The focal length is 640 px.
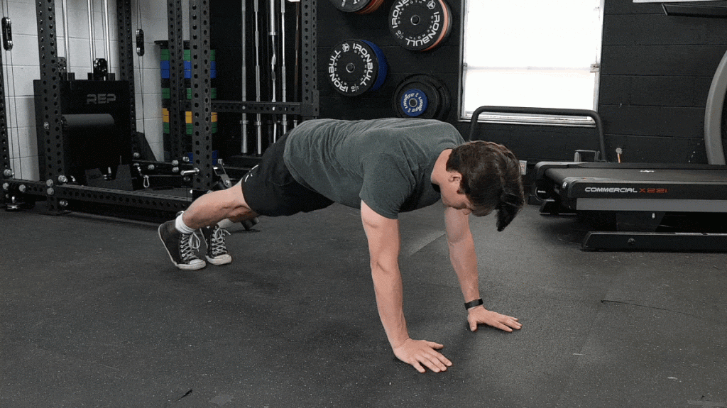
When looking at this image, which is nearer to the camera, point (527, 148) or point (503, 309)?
point (503, 309)

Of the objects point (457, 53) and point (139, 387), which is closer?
point (139, 387)

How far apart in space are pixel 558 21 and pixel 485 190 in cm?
354

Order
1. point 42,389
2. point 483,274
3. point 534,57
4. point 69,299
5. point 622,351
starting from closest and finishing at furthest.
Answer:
point 42,389, point 622,351, point 69,299, point 483,274, point 534,57

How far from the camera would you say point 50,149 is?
12.7ft

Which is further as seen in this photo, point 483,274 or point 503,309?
point 483,274

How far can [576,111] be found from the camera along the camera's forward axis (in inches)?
170

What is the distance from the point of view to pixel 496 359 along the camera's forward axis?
1.95 m

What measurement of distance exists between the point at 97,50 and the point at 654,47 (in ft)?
13.6

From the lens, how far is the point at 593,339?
6.95 ft

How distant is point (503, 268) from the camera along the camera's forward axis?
9.70 feet

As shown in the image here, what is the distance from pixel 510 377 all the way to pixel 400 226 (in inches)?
79.8

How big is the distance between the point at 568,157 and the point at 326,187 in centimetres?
324

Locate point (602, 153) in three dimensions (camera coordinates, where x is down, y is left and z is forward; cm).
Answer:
(-34, -159, 423)

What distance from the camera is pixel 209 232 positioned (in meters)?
2.91

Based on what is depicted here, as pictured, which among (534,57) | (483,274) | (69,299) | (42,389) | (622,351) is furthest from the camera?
(534,57)

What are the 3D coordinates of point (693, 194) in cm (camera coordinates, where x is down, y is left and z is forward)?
(-5, -172, 331)

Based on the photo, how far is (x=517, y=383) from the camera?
1.80 metres

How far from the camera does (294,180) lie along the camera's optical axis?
7.11ft

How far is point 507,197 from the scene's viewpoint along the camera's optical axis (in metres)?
1.66

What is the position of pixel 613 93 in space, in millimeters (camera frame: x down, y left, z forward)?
(-801, -1811, 4605)

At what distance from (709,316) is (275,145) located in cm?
171

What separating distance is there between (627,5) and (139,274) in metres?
3.69
